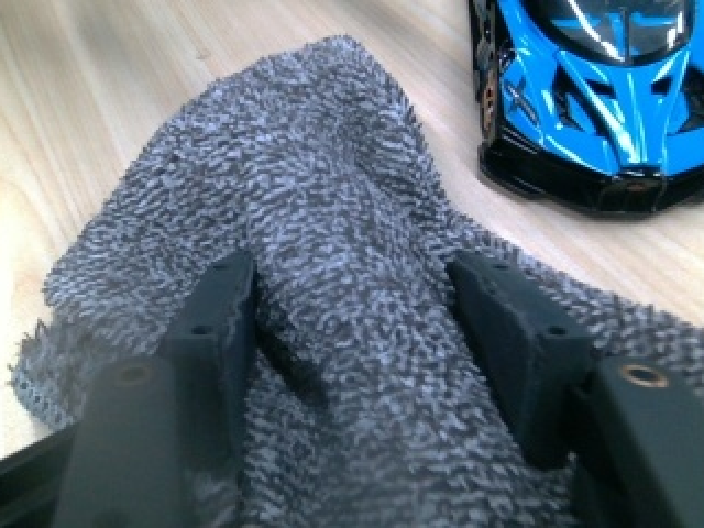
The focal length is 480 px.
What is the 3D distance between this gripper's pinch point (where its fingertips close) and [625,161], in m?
0.073

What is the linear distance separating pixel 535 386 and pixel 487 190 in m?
0.079

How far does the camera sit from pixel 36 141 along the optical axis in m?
0.154

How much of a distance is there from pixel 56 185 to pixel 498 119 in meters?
0.133

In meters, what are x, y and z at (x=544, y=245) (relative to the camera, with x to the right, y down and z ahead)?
(0.049, -0.005, 0.127)

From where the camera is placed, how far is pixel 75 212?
0.137 meters

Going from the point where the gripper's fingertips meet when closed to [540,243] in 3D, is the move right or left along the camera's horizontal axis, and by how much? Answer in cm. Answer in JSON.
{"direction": "right", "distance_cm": 4.9}

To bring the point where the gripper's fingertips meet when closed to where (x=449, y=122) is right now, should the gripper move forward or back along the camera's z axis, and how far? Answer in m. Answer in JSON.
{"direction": "forward", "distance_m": 0.037}

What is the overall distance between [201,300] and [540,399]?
52 mm

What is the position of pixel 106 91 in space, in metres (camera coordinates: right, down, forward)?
(-0.089, -0.062, 0.165)

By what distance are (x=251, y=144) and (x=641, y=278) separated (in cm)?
9.8

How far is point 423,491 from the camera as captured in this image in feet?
0.206

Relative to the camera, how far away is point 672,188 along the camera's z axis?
0.122 meters

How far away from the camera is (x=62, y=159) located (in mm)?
149

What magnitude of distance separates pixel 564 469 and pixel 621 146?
8.4 centimetres

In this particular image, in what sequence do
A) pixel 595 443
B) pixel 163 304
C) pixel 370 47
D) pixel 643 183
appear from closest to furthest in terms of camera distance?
pixel 595 443
pixel 163 304
pixel 643 183
pixel 370 47

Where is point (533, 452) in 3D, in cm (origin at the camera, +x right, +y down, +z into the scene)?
(2.5, 2.6, 6.9)

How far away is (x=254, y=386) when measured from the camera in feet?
0.261

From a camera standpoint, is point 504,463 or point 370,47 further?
point 370,47

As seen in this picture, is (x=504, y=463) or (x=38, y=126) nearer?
(x=504, y=463)

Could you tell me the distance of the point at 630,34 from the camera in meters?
0.131

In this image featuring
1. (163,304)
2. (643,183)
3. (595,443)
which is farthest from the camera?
(643,183)

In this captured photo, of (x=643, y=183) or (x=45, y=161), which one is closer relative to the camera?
(x=643, y=183)

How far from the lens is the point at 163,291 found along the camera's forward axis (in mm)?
91

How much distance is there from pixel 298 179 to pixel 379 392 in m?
0.045

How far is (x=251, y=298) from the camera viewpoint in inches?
3.24

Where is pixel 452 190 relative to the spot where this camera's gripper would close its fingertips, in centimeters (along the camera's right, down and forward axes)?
(2.8, -2.7, 2.4)
